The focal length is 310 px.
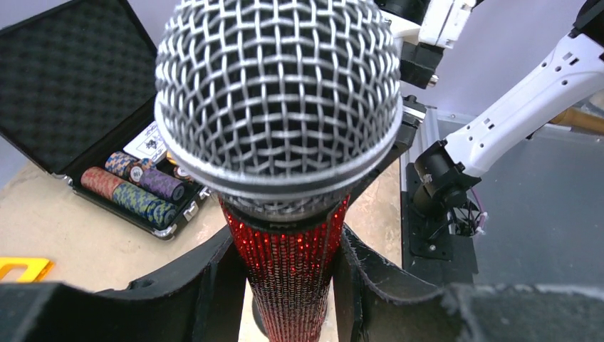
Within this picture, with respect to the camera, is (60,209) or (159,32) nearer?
(60,209)

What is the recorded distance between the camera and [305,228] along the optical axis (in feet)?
0.25

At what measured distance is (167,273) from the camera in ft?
0.27

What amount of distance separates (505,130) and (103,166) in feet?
2.08

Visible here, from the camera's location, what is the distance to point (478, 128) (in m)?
0.42

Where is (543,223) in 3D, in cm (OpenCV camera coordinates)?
(44.4, 9.3, 56.7)

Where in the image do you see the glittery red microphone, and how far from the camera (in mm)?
(292, 271), 95 mm

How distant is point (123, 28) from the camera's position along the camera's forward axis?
56.2cm

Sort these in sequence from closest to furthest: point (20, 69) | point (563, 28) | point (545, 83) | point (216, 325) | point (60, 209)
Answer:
point (216, 325)
point (545, 83)
point (20, 69)
point (60, 209)
point (563, 28)

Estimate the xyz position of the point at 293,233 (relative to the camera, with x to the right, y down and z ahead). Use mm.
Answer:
(-3, 15, 76)

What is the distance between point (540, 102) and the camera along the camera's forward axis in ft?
1.18

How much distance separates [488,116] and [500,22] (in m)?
0.29

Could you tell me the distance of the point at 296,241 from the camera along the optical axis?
80mm

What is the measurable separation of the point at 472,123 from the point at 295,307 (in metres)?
0.40

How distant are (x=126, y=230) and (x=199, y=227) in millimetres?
117

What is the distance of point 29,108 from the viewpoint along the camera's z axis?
1.521 feet

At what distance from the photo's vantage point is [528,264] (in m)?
0.51

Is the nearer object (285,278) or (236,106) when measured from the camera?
(236,106)
